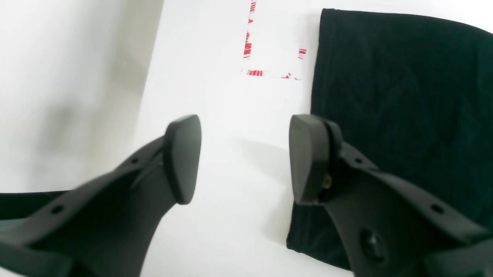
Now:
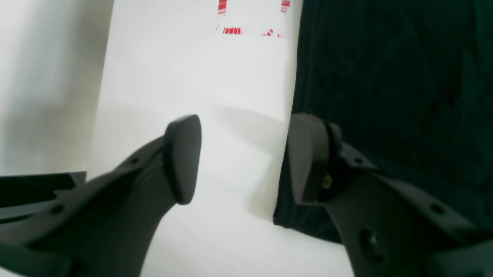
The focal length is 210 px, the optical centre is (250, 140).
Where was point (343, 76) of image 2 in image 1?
[352, 117]
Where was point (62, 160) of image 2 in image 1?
[89, 174]
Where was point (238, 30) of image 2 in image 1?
[260, 72]
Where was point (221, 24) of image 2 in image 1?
[245, 66]
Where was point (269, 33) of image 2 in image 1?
[287, 76]
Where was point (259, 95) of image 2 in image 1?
[277, 130]
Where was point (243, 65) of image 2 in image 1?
[263, 103]
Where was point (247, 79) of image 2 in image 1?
[266, 115]
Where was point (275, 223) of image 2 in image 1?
[288, 247]
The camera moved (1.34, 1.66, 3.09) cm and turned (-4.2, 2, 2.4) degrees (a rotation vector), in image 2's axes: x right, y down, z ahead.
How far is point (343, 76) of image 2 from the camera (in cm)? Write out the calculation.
Match in image 1: (352, 117)
Lens distortion: small
Without the rotation = (352, 117) rotated by (4.2, -2, -2.4) degrees = (343, 98)
Shift in y = 98 - 76 = 22 px
Pixels from centre = 98 - 140 = -42 px
Depth = (focal length * move down - pixels from centre * move ahead) / shift = (210 * 1.66 - (-42) * 3.09) / 22 = (348.6 - (-129.78)) / 22 = 478.38 / 22 = 21.7 cm
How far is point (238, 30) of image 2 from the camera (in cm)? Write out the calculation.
Match in image 1: (260, 72)
Lens distortion: small
Without the rotation = (260, 72) rotated by (4.2, -2, -2.4) degrees = (250, 54)
Shift in y = 54 - 30 = 24 px
Pixels from centre = 54 - 140 = -86 px
Depth = (focal length * move down - pixels from centre * move ahead) / shift = (210 * 1.66 - (-86) * 3.09) / 24 = (348.6 - (-265.74)) / 24 = 614.34 / 24 = 25.6 cm
